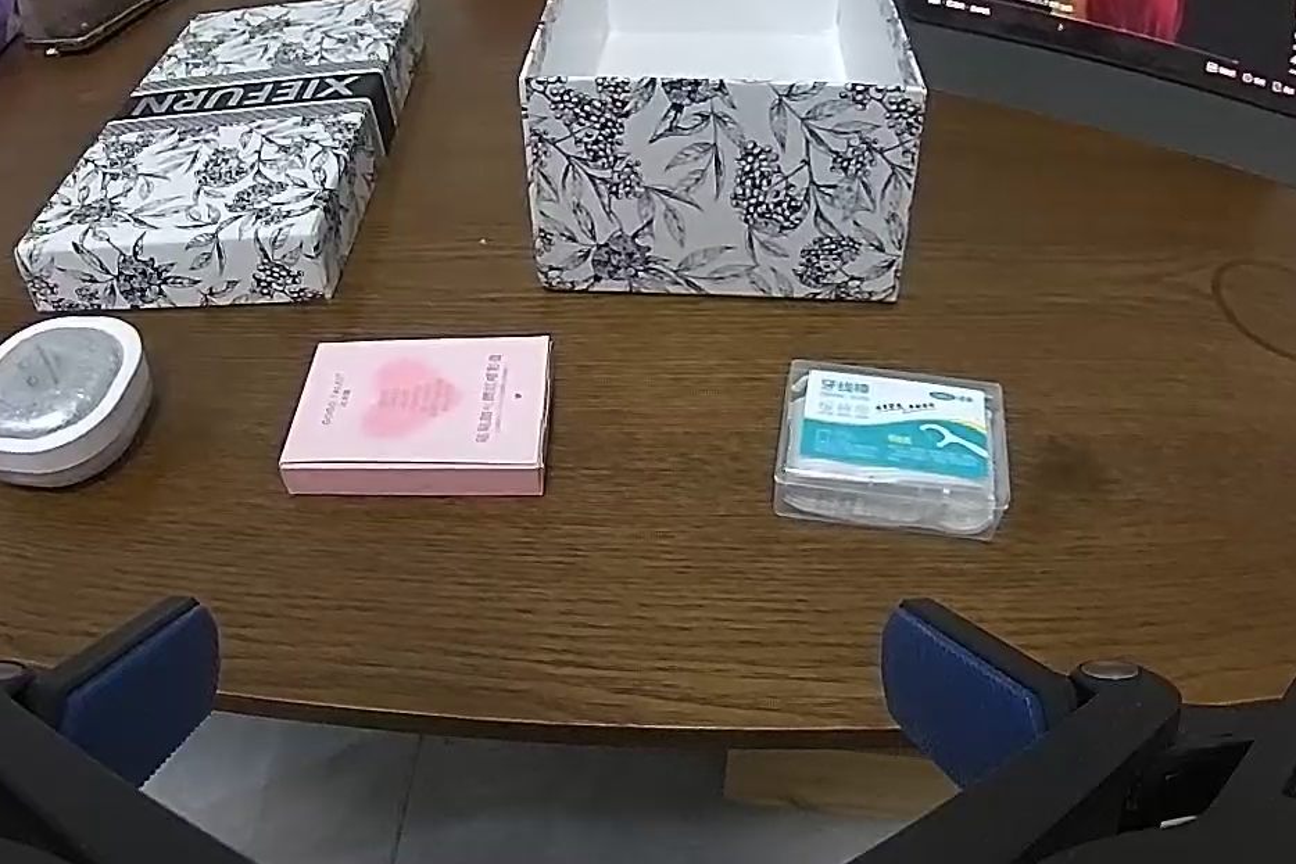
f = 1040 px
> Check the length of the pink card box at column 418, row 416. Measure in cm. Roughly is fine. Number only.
9
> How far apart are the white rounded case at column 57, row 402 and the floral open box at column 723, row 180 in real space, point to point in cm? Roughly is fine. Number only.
27
